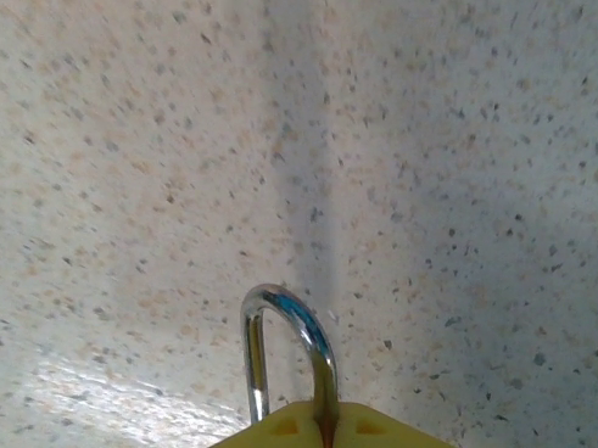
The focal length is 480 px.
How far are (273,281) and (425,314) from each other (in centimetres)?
4.9

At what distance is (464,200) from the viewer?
148 millimetres

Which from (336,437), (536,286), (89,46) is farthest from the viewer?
(89,46)

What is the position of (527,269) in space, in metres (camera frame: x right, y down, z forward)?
(0.071, 0.014, 0.144)

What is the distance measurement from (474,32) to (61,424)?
18.6cm

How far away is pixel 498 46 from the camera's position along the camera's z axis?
5.96 inches

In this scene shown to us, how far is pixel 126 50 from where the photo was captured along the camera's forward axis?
0.545 feet

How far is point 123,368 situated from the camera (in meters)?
0.16

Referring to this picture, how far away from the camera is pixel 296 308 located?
3.55 inches

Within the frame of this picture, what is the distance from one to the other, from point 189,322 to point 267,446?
88mm

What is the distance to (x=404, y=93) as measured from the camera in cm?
15.4

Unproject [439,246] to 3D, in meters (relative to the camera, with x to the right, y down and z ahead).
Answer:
(0.044, 0.007, 0.148)

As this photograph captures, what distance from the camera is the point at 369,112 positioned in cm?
15.4

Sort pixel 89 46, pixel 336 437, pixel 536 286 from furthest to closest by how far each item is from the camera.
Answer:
pixel 89 46
pixel 536 286
pixel 336 437

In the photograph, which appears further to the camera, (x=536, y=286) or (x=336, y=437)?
(x=536, y=286)

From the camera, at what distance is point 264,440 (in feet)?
0.24

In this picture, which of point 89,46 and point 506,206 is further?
point 89,46

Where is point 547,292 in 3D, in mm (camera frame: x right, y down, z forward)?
(77, 21, 142)

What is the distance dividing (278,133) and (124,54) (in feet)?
0.20

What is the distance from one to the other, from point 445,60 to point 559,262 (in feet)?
0.24

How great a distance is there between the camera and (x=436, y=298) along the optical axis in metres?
0.15

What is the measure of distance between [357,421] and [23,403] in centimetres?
13.1
